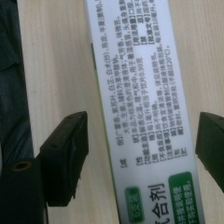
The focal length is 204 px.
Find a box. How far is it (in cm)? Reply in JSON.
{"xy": [146, 116], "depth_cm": 6.5}
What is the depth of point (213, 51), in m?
0.165
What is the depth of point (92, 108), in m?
0.158
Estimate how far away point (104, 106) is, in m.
0.066
